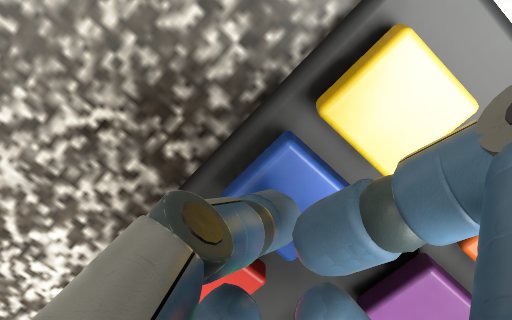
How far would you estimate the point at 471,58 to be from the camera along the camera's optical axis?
16.0 cm

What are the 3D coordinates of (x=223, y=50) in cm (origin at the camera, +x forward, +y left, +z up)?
(17.4, 1.4, 4.6)

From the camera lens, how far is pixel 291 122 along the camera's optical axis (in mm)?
174

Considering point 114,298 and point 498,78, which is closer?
point 114,298

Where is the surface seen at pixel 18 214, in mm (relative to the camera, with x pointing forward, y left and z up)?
(213, 124, -28)

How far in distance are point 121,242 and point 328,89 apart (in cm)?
10.7

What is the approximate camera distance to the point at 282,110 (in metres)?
0.172

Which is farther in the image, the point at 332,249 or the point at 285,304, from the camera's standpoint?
the point at 285,304

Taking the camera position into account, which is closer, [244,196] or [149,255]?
[149,255]

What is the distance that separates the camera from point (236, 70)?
178mm

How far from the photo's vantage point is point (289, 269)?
208 mm

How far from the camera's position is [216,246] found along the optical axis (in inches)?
3.65

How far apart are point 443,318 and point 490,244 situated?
0.158 m

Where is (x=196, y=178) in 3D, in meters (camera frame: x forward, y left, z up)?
(0.189, 0.027, -0.009)

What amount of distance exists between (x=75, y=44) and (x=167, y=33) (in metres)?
0.040

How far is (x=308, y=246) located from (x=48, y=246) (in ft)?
0.562

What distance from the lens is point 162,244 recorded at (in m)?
0.080

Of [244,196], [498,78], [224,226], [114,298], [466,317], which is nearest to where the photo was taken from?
[114,298]

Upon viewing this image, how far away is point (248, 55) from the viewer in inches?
6.88

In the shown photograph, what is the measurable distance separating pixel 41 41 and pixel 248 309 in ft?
0.461

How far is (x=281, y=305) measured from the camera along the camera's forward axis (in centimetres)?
21.8

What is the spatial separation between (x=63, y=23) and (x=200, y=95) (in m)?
0.064

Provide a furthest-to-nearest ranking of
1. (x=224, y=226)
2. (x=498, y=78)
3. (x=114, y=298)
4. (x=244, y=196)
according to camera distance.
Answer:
(x=498, y=78), (x=244, y=196), (x=224, y=226), (x=114, y=298)
